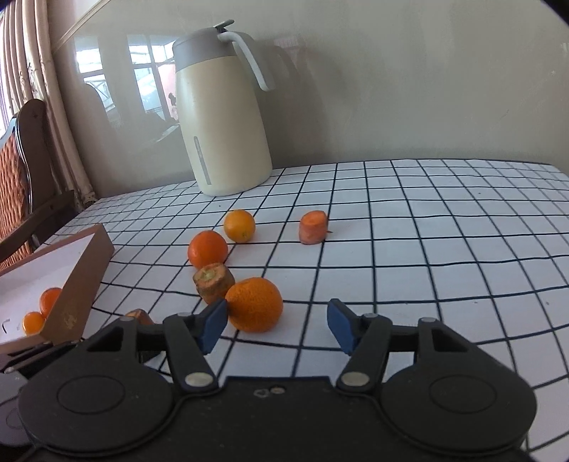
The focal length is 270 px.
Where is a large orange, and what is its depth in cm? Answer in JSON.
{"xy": [254, 306], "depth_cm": 16.1}
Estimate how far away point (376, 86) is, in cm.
37.9
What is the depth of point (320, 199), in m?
0.336
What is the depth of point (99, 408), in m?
0.039
